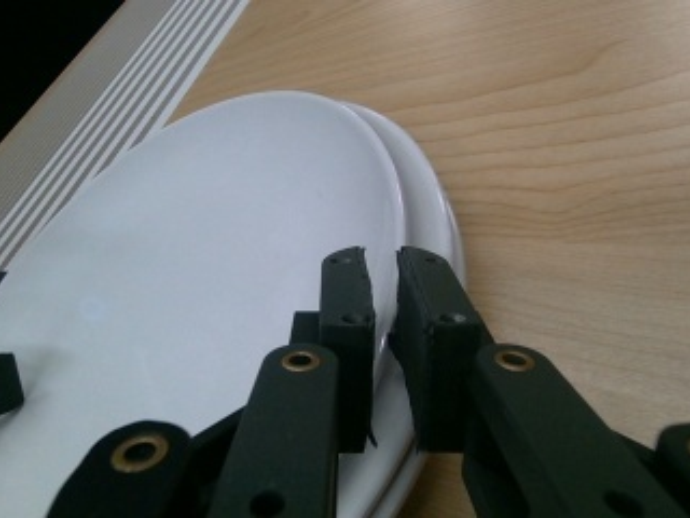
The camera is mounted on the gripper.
> Say the depth of the point at <529, 290>.
13.2 cm
> the depth at the point at <212, 378>?
16.5 cm
> Roughly how far is the point at <529, 290> from the point at <585, 182> in the actual scene?
4.0 cm
> Which has the larger distance to the camera, the point at <432, 333> or the point at <259, 249>?
The point at <259, 249>
> Depth to the point at <490, 270>, please.
14.1 cm
> Checking: how far is the point at <497, 72> from my camera right now?
18.7 cm
